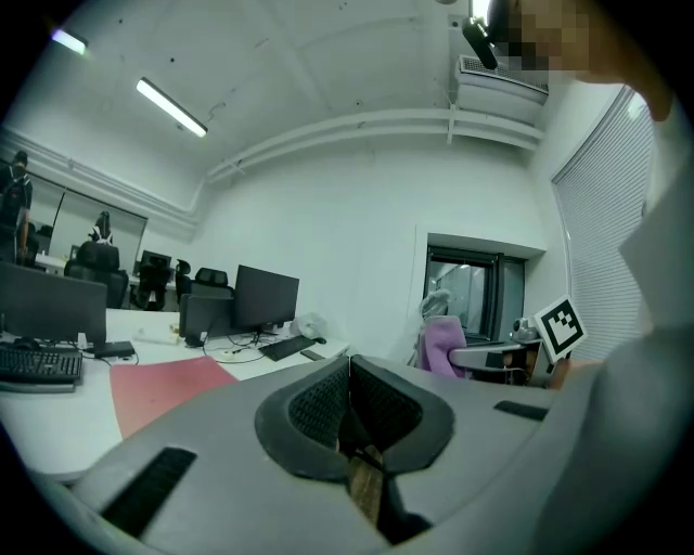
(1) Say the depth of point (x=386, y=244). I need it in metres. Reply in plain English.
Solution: It's about 1.43m away.
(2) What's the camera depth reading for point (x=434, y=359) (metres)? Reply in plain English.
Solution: It's about 0.21m away.
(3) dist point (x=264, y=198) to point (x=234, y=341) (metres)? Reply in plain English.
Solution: Approximately 2.04m.
